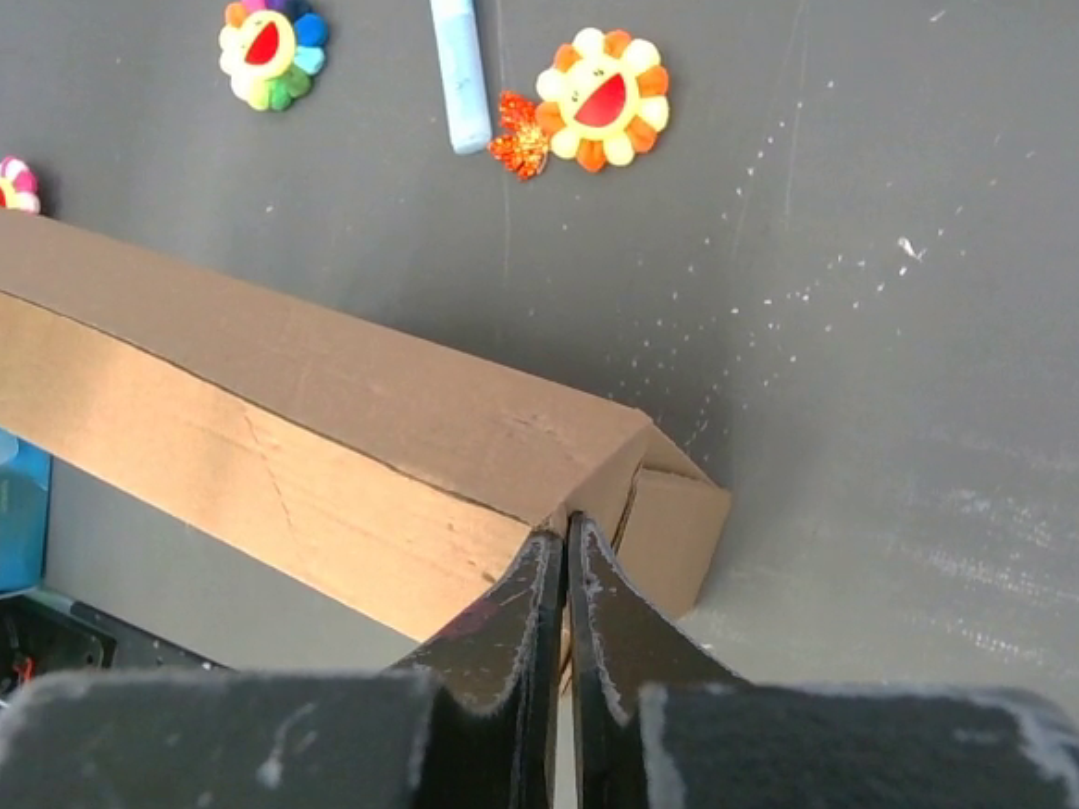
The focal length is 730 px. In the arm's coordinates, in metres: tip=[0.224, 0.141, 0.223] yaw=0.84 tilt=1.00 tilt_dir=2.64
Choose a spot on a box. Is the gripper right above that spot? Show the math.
Box: pixel (378, 463)
Going straight down, the gripper lands at: (671, 519)
Gap right in the image ≈ -0.045 m
Gap up in the image ≈ 0.015 m
Image right, in the arm's axes = (cos(yaw), sin(yaw)) = (cos(0.84), sin(0.84)) = (0.667, 0.745)
Image up, in the arm's axes = (-sin(yaw), cos(yaw)) = (-0.745, 0.667)
Move = gap right * image right + gap up * image up = -0.045 * (0.667, 0.745) + 0.015 * (-0.745, 0.667) = (-0.041, -0.024) m
Target = tip + move = (0.224, 0.141) + (-0.041, -0.024) = (0.183, 0.117) m
Distance to move = sqrt((-0.041)^2 + (-0.024)^2) = 0.048 m
Lined up (within 0.02 m)? 0.048 >= 0.02, so no
